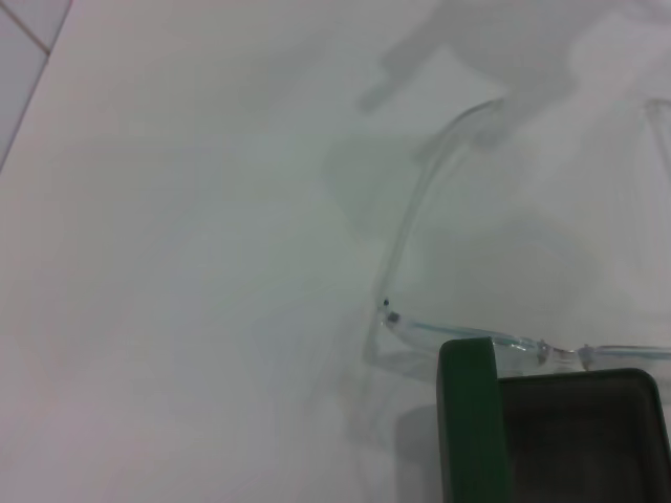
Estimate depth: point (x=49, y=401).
about 0.353 m
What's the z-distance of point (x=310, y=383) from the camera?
about 0.314 m
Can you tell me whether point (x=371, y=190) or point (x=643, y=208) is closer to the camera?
point (x=643, y=208)
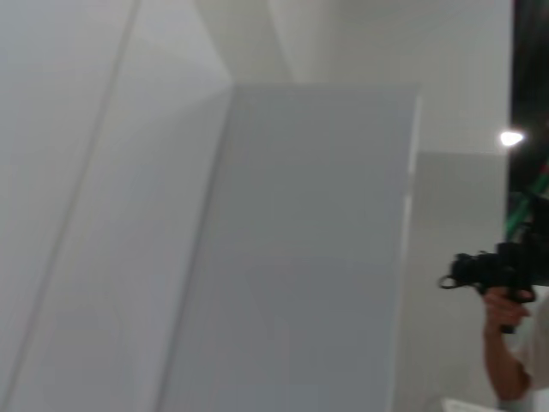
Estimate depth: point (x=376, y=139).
about 1.048 m
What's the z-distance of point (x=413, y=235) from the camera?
about 2.082 m
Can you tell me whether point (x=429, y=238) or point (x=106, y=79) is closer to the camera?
point (x=106, y=79)
